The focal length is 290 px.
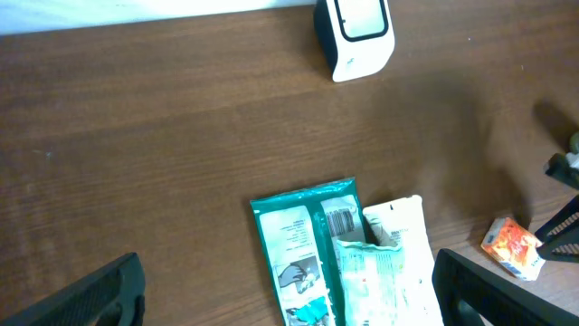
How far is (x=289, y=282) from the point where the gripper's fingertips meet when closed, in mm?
263

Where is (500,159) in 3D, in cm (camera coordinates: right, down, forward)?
(33.5, -0.6, 46.4)

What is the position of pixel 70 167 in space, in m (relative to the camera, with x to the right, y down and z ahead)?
(-0.263, 0.004, 0.346)

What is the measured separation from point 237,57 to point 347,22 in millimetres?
161

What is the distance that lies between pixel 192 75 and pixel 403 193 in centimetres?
33.9

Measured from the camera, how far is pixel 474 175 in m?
0.448

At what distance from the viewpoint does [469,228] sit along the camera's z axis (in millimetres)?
423

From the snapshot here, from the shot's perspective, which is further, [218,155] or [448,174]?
[448,174]

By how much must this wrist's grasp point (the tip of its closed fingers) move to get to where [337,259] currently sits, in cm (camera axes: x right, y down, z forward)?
(5.8, 8.1, 25.6)

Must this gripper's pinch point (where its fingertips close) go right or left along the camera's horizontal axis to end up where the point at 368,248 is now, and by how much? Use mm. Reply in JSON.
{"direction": "right", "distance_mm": 93}

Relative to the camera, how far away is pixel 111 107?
0.373 m

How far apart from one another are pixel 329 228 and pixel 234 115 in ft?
0.643

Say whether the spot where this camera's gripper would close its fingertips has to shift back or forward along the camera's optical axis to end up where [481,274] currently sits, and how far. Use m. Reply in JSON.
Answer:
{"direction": "back", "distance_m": 0.021}

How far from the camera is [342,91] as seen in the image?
442 mm

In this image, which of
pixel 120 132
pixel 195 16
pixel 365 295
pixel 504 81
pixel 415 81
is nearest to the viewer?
pixel 365 295

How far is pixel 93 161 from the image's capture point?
1.159ft

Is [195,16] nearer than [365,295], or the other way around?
[365,295]

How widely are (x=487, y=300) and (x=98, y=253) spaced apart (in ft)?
1.237

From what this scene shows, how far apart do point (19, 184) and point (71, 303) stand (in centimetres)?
37.3

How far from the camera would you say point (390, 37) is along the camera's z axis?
40.3 centimetres

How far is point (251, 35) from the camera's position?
43.8 centimetres

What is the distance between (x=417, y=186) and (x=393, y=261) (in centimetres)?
12.9

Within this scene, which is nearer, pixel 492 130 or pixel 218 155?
pixel 218 155

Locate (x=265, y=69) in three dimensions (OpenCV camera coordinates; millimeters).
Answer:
(-37, -138, 429)

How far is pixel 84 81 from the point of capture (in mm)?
375

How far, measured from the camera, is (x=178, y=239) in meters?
0.348

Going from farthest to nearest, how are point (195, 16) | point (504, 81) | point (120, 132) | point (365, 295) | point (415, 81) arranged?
1. point (504, 81)
2. point (415, 81)
3. point (195, 16)
4. point (120, 132)
5. point (365, 295)
